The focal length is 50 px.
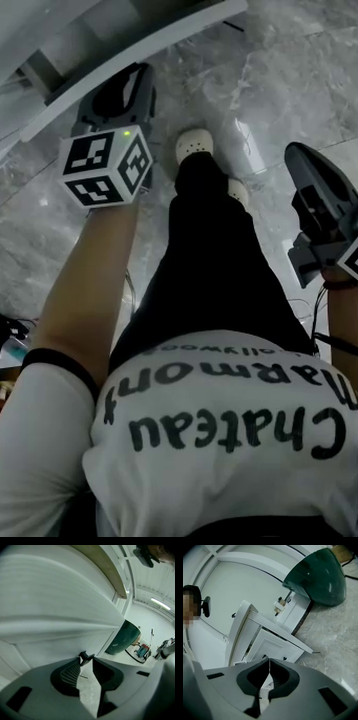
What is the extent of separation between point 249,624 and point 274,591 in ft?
2.92

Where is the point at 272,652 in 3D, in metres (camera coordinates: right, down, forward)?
(0.012, 0.131, 0.325)

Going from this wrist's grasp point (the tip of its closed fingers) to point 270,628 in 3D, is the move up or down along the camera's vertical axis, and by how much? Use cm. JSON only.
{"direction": "up", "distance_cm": 8.1}

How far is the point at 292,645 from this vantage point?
395mm

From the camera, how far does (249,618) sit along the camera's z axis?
28.0cm

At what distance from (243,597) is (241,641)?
0.85 metres

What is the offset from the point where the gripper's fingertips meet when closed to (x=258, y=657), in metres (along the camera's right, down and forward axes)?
(-0.073, 0.113, 0.208)

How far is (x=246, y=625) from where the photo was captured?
0.955 feet

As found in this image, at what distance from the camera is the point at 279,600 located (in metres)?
0.82

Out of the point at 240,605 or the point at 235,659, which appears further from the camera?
the point at 235,659

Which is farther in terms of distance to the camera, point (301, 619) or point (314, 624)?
point (301, 619)

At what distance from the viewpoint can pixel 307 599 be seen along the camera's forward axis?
71.1cm

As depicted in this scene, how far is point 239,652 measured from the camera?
0.34 meters

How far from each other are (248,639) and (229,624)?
856 millimetres

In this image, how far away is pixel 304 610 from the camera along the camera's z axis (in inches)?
30.52

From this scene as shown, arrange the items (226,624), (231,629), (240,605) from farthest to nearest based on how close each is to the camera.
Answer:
(226,624) > (231,629) > (240,605)

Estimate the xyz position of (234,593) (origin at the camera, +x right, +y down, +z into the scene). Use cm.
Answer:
(-63.9, -69.8, 68.7)

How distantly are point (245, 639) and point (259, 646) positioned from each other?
0.12 m

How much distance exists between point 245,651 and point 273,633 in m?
0.24

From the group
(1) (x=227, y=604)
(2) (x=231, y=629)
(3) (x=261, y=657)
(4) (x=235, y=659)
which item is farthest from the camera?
(1) (x=227, y=604)

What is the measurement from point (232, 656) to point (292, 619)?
91.9 centimetres

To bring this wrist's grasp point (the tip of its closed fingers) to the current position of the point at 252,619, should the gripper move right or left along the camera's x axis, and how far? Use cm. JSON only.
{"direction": "left", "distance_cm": 9.9}

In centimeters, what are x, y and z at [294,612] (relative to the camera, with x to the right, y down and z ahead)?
(39.5, -32.4, 77.3)

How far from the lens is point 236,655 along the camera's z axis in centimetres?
34.3

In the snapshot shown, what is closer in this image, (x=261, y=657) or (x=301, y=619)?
(x=261, y=657)

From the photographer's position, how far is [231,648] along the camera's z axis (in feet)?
0.93

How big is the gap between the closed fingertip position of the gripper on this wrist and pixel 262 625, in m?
0.23
